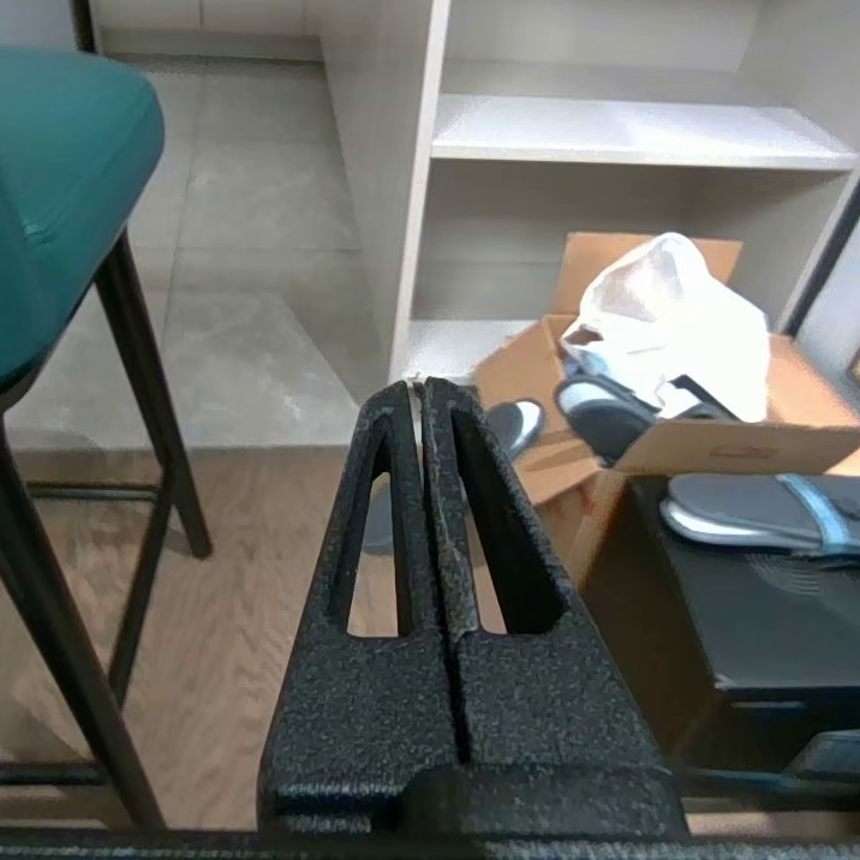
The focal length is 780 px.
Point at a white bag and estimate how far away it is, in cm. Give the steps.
Position in the image: (664, 327)
Edges: (594, 280), (766, 378)
Apparent size = √((766 − 594)² + (378 − 280)²) = 198 px
Real size ≈ 23.3 cm
Depth = focal length × real size / apparent size = 780 × 23.3 / 198 = 91.8 cm
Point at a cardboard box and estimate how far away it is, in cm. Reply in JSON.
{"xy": [814, 431], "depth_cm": 73.6}
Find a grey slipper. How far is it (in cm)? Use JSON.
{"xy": [830, 515], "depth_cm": 72.2}
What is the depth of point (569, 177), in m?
1.296
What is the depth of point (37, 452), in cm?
110.8
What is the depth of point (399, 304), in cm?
102.2
